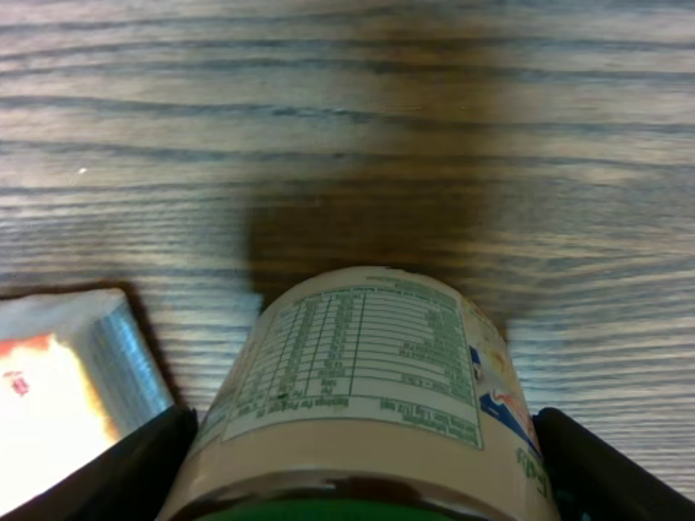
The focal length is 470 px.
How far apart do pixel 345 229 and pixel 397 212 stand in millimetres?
13

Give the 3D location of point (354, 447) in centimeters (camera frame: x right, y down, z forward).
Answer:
(0.1, 2.5, 6.2)

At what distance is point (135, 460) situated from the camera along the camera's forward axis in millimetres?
72

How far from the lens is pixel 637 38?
0.273 ft

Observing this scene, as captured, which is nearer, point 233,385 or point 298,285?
point 233,385

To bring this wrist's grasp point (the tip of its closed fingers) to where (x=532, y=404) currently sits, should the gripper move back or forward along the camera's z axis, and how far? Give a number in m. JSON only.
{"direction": "forward", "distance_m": 0.029}

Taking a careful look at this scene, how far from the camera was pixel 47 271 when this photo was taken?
0.399ft

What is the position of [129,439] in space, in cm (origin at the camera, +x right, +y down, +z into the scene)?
(-3.5, 2.9, 7.7)

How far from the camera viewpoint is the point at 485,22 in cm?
8.5

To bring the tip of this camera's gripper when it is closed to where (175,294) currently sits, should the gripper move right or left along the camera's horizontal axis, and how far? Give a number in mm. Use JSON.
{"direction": "left", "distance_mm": 47}

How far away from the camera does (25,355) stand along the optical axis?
0.100 m

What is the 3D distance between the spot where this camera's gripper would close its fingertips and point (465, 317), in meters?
0.031

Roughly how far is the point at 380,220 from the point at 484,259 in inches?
1.01

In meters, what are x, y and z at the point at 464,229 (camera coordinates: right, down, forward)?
(0.026, -0.007, 0.104)

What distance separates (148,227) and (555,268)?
0.312 feet

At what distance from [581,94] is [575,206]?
23 millimetres

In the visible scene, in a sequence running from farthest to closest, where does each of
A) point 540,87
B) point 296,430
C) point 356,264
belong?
point 356,264 → point 540,87 → point 296,430

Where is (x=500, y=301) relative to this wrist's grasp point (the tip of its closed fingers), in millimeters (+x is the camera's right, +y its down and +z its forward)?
(33, -25, 16)

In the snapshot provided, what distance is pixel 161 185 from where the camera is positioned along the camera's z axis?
108mm

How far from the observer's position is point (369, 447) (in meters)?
0.062

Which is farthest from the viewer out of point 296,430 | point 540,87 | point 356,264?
point 356,264

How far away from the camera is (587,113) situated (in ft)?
0.295

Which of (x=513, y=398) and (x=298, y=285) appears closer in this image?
(x=513, y=398)

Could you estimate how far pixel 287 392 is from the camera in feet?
0.239

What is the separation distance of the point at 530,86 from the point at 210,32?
0.063 m

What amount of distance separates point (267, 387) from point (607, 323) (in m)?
0.083
